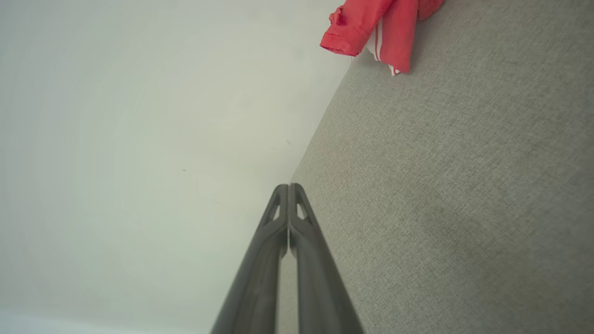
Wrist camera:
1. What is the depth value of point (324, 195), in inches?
13.0 inches
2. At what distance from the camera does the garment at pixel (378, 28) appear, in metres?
0.243 metres
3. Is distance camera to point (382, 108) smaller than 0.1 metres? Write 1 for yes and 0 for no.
0
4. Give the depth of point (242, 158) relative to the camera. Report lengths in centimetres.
57.9 centimetres
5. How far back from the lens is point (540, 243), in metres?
0.111 metres
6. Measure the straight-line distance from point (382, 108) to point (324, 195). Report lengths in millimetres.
136 millimetres
